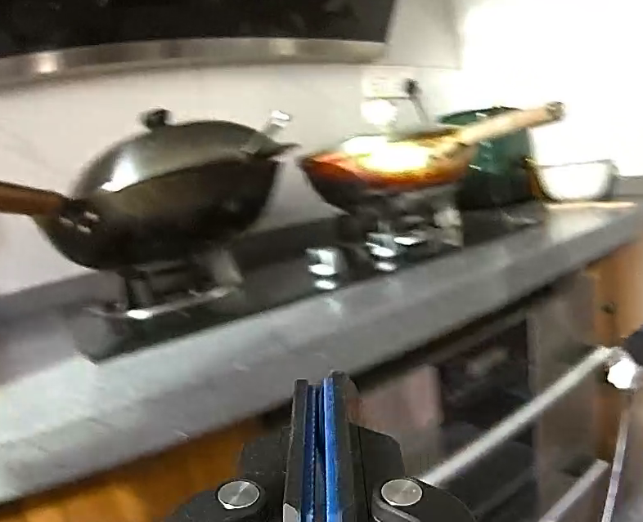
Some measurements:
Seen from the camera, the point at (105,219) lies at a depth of 51 cm.
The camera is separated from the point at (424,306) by 47 cm.
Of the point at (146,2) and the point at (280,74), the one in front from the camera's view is the point at (146,2).
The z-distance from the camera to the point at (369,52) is 110 cm.
